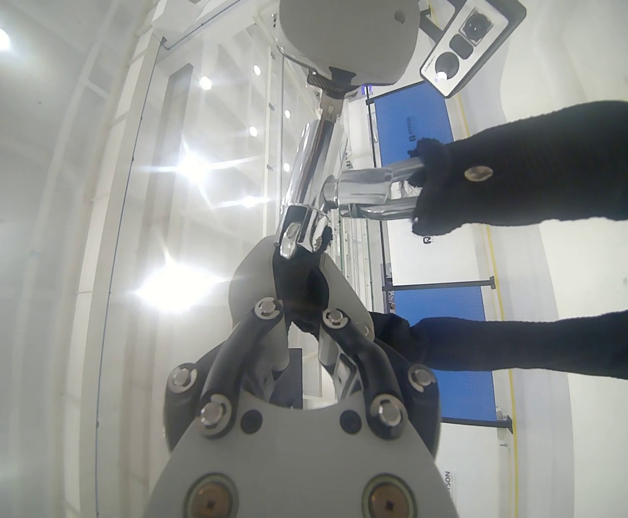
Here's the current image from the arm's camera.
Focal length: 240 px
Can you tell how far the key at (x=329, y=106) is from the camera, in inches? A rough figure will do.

4

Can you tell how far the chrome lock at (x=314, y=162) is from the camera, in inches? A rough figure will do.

4

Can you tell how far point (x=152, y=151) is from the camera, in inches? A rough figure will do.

163

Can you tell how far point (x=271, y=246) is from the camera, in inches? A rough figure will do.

5

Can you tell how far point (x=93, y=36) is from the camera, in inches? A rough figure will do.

140

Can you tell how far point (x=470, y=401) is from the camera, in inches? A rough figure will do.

95

